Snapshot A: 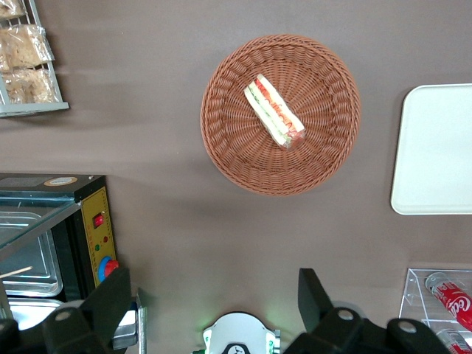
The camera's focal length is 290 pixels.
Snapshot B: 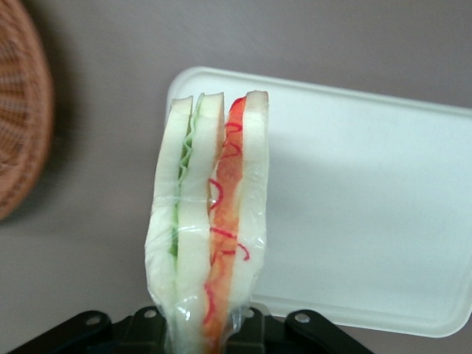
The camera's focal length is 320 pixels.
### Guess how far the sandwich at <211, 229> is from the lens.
11.6cm.

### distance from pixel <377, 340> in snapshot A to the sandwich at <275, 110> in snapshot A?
41.9cm.

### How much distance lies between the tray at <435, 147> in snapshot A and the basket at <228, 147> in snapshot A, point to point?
41.5cm.

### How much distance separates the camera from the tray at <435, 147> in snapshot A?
57.0cm.

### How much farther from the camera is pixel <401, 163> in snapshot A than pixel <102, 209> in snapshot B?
22.7cm.

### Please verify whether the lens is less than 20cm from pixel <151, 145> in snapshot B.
No.

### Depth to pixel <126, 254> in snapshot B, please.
37.1cm.

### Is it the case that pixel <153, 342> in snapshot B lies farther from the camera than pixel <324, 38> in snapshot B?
No.

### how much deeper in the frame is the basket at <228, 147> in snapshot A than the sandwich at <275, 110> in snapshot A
10.7cm.

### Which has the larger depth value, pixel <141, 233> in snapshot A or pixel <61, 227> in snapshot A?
Pixel <141, 233> in snapshot A.

